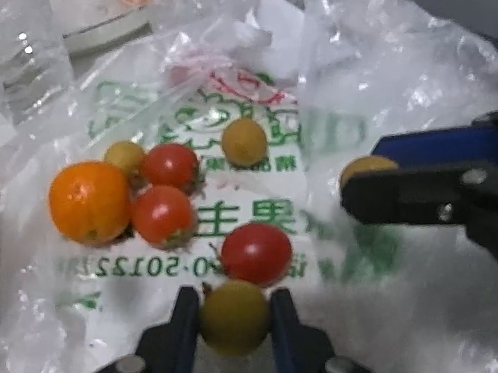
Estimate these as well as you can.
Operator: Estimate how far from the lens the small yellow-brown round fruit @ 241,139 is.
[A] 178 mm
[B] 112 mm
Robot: A
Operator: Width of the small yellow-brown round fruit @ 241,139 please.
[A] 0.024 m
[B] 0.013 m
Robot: A
